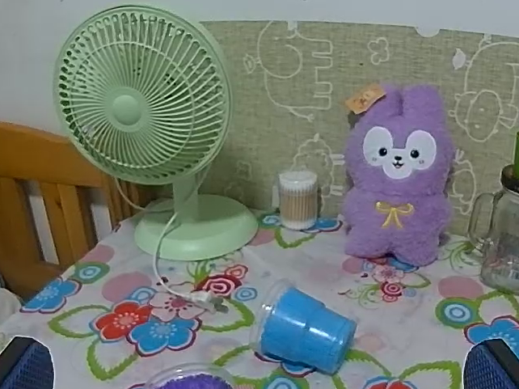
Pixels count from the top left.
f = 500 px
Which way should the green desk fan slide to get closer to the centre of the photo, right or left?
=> right
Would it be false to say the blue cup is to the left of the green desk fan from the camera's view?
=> yes
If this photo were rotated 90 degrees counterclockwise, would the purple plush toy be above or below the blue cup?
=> above
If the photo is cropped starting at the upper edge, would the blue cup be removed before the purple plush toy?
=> no
